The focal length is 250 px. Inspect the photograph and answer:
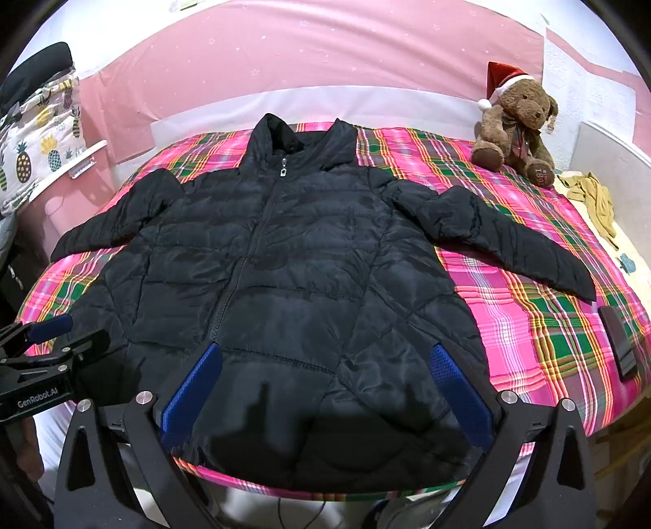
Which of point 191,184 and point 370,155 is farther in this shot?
point 370,155

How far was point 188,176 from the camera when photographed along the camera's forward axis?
58.9 cm

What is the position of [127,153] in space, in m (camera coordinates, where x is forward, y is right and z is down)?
(0.901, -1.028, -0.626)

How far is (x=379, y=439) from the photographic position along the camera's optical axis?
0.145 metres

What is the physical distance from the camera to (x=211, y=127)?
0.846 meters

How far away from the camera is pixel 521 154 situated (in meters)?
0.574

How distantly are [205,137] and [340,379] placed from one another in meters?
1.008

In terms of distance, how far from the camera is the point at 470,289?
0.292 metres

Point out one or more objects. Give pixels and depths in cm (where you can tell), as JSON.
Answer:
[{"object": "black quilted jacket", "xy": [285, 277], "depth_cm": 25.8}, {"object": "Santa hat", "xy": [500, 77]}, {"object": "dark phone-like slab", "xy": [619, 342]}]

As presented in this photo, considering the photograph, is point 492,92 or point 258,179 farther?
point 492,92

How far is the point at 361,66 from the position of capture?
655mm

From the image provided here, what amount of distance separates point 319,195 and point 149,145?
1.089 m

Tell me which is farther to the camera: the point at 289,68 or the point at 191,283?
the point at 289,68

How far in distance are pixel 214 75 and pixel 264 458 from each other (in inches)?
44.14

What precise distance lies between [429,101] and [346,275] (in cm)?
86.2

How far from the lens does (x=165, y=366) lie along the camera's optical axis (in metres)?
0.180

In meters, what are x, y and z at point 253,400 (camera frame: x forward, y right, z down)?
(0.163, -0.051, 0.094)

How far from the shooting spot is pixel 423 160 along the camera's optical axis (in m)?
0.636
